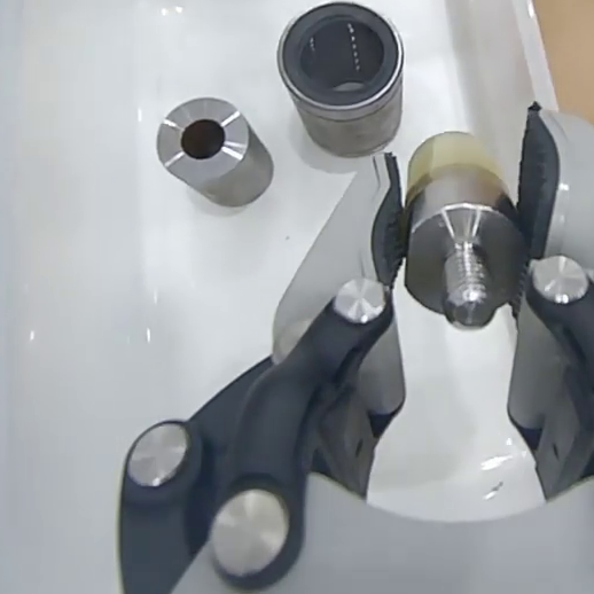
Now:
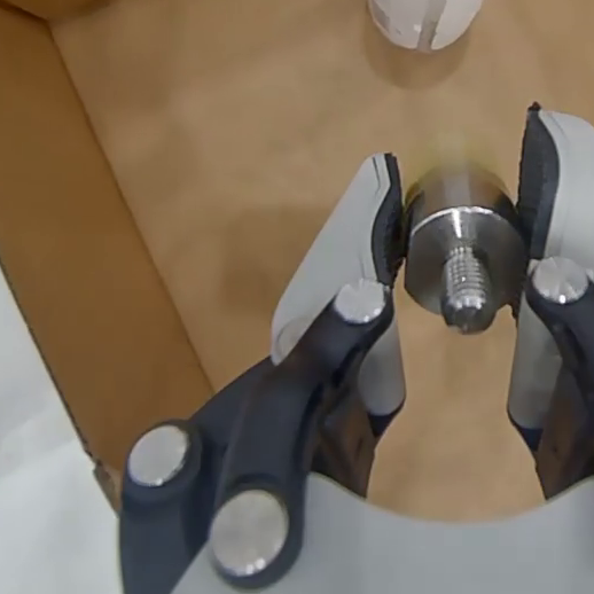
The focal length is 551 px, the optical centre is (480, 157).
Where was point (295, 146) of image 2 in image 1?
out of view
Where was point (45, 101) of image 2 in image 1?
hidden
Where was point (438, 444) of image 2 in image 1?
out of view
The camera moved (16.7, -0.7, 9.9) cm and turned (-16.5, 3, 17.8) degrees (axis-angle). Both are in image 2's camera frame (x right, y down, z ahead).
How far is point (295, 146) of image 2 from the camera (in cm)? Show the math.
Same point in image 1: out of view, so can't triangulate
Depth ≈ 19.8 cm
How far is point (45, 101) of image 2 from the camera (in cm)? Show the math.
Same point in image 1: hidden, so can't triangulate
Depth ≈ 16.9 cm
